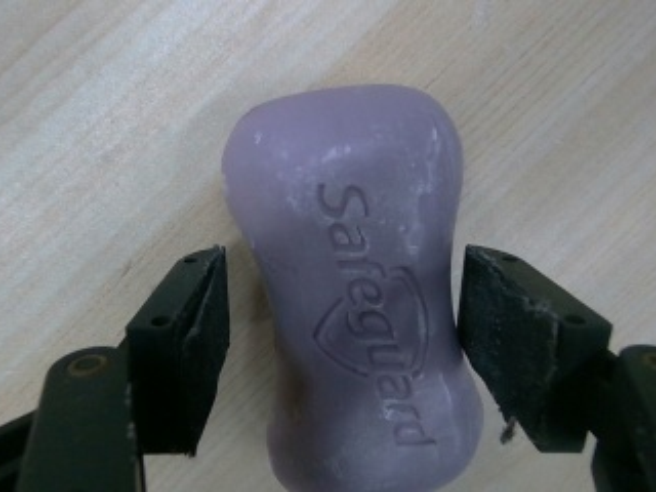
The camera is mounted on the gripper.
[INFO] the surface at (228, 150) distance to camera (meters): 0.091
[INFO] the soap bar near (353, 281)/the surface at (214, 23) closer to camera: soap bar near (353, 281)
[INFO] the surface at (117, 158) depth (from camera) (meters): 0.104
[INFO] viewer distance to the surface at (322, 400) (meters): 0.094
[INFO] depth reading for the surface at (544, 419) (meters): 0.072
